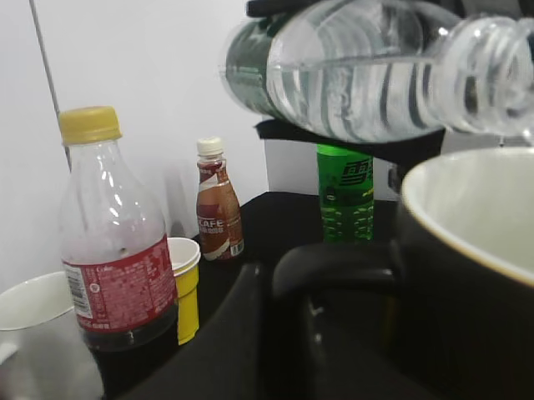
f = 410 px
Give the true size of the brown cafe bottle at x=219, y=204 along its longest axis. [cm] 15.8 centimeters
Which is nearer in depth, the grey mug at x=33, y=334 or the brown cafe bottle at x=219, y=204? the grey mug
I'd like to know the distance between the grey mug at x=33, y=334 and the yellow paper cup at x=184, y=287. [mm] 120 millimeters
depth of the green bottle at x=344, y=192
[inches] 17.9 inches
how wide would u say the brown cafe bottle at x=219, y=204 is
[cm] 5.1 centimeters
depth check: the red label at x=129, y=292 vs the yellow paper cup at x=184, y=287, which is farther the yellow paper cup
